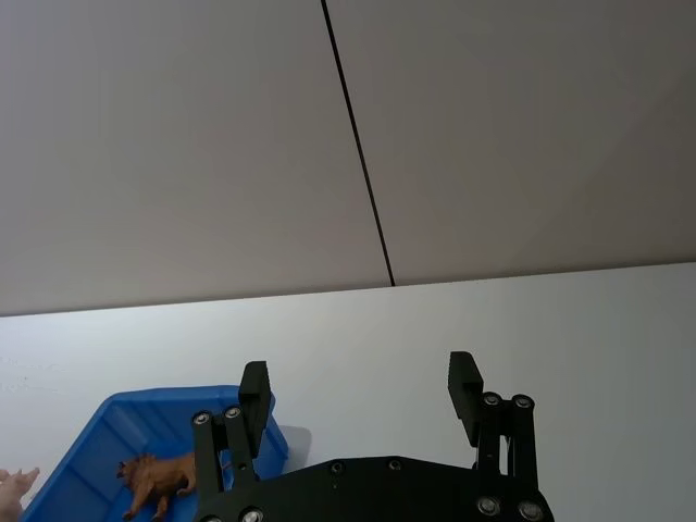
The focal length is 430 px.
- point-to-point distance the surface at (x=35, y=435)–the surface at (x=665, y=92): 0.756 m
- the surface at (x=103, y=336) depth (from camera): 0.634 m
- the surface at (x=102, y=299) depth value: 0.705 m
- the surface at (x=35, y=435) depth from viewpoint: 0.505 m
